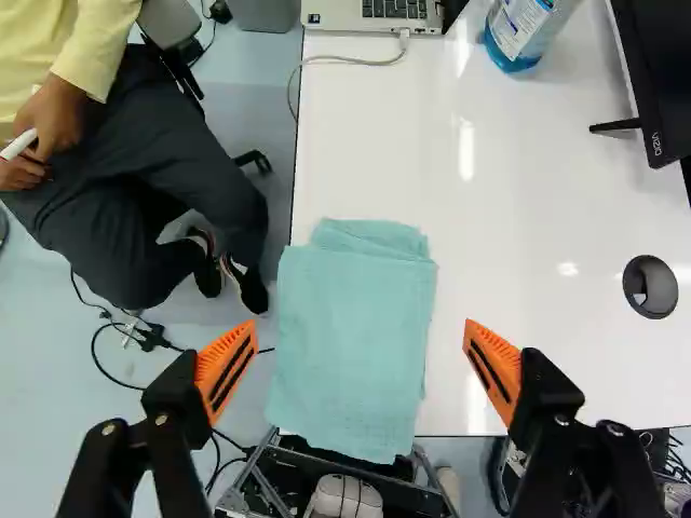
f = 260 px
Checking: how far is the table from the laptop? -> 15.8 inches.
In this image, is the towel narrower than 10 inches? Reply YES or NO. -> YES.
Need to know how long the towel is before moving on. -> 11.1 inches.
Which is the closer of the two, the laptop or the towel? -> The towel.
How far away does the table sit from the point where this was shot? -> 14.1 inches.
